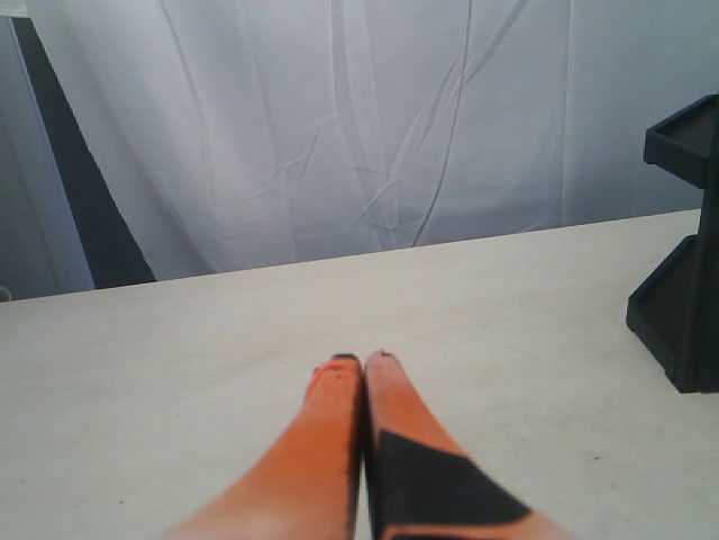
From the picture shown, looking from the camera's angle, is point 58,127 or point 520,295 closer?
point 520,295

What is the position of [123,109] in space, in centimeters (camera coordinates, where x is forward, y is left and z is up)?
(69.9, 29.4, 16.9)

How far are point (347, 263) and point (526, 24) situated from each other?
0.36m

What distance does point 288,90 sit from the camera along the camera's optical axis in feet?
2.27

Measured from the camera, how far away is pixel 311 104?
2.303 feet

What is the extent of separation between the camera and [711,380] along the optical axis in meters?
0.42

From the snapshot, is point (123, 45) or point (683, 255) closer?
point (683, 255)

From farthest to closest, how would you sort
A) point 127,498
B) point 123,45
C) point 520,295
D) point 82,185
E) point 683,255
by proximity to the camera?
point 82,185
point 123,45
point 520,295
point 683,255
point 127,498

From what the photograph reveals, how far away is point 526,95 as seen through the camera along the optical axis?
0.71 metres

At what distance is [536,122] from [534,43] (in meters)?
0.10

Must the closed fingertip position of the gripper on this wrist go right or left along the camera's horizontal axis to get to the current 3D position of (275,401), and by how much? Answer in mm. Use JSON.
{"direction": "left", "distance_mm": 70}

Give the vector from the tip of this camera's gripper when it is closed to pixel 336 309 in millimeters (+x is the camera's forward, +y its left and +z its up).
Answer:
(467, 24, -37)

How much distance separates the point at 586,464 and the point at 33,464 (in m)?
0.41

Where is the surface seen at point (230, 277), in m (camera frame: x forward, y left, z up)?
(0.683, 0.156, -0.040)

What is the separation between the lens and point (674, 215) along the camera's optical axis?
27.34 inches

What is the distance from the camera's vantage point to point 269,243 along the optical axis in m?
0.80

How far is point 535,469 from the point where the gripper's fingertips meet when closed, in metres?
0.31

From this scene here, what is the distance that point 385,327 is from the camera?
1.796 feet

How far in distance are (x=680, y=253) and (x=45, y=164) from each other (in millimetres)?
755

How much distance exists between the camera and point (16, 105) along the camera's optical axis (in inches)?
27.69

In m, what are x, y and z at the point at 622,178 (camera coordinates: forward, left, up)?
(0.776, -0.369, 0.093)

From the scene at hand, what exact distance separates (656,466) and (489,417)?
11.3 cm

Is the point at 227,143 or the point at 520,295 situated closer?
the point at 520,295

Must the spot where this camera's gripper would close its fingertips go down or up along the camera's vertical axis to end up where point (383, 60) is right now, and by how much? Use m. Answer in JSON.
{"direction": "up", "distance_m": 0.258}

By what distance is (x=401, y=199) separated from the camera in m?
0.77

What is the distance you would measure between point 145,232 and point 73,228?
104 millimetres

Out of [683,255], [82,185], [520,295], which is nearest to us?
[683,255]
